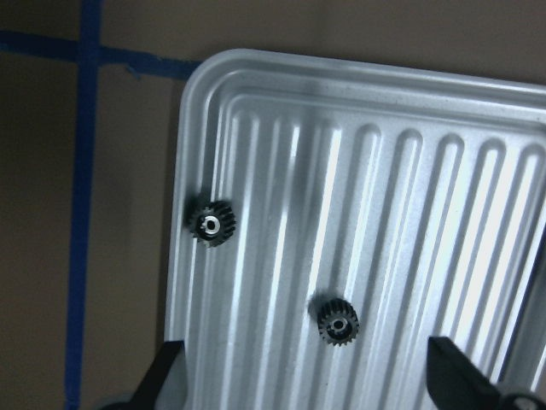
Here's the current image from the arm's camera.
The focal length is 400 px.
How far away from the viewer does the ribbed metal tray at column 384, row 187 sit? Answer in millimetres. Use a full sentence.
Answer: Relative to the camera, the ribbed metal tray at column 384, row 187 sits at a depth of 200 mm.
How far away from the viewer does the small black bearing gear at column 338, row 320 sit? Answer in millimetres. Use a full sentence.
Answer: Relative to the camera, the small black bearing gear at column 338, row 320 sits at a depth of 212 mm.
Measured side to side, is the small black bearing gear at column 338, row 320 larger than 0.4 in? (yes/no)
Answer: Yes.
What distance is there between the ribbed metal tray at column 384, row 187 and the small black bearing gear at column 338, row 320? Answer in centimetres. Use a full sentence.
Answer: Taking depth into account, the ribbed metal tray at column 384, row 187 and the small black bearing gear at column 338, row 320 are 7 cm apart.
